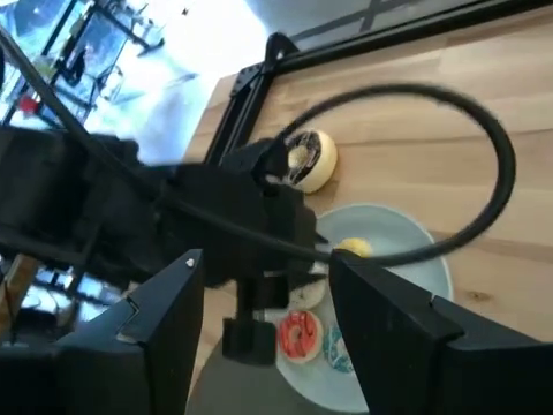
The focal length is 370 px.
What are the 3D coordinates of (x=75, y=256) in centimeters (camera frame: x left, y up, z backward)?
(11.4, -2.8, -20.2)

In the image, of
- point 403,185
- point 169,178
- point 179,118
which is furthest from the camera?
point 179,118

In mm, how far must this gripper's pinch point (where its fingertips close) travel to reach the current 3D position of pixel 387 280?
34

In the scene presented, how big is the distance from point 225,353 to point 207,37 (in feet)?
10.674

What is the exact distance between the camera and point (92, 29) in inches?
139.11

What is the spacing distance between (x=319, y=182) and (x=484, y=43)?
0.214 m

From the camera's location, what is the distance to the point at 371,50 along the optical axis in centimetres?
49.5

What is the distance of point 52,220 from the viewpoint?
205 millimetres

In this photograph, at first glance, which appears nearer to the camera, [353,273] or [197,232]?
[353,273]

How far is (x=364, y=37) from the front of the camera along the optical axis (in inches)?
19.38

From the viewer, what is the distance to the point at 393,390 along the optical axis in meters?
0.077

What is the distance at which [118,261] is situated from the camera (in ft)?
0.679

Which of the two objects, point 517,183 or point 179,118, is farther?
point 179,118

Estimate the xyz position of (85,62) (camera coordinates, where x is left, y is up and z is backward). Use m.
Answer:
(1.882, 1.429, -3.504)

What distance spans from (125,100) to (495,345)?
4231 mm

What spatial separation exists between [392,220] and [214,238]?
8.68 inches

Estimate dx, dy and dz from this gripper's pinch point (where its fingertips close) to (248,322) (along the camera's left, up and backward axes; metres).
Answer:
(0.022, -0.069, -0.175)

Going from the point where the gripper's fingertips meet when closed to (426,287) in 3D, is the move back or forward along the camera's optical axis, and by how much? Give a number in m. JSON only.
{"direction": "forward", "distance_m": 0.212}

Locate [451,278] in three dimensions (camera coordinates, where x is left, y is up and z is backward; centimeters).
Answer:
(-13.6, -5.6, -31.0)

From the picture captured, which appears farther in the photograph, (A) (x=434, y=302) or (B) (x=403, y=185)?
(B) (x=403, y=185)

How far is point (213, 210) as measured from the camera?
0.194 m

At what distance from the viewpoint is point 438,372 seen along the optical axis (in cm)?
6.4

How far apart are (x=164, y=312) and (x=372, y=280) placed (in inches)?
1.85

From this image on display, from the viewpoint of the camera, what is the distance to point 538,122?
1.073 ft

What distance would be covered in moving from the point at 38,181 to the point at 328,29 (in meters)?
2.150

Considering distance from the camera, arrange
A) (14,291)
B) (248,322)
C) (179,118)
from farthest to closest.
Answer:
(179,118) > (14,291) > (248,322)

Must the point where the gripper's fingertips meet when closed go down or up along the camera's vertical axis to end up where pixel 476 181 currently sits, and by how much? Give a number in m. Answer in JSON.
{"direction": "up", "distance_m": 0.040}
